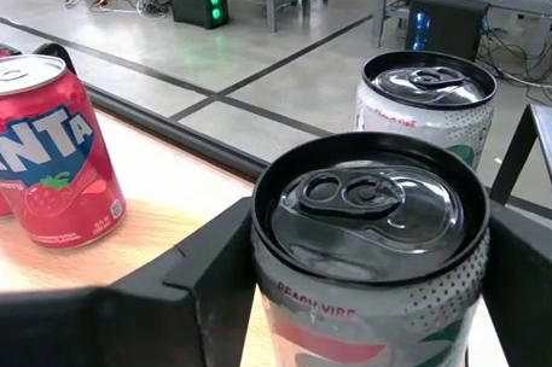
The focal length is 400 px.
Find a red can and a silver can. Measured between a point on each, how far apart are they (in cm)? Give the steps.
Red can: at (23, 106), depth: about 21.6 cm
Silver can: at (370, 234), depth: about 8.8 cm
Offset in the image plane: about 18.2 cm
Depth offset = 21.6 - 8.8 = 12.8 cm
Distance = sqrt(offset in the image plane^2 + depth offset^2) = sqrt(18.2^2 + 12.8^2) = 22.3 cm
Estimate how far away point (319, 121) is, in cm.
224.6
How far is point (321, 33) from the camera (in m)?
3.50
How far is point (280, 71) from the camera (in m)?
2.80
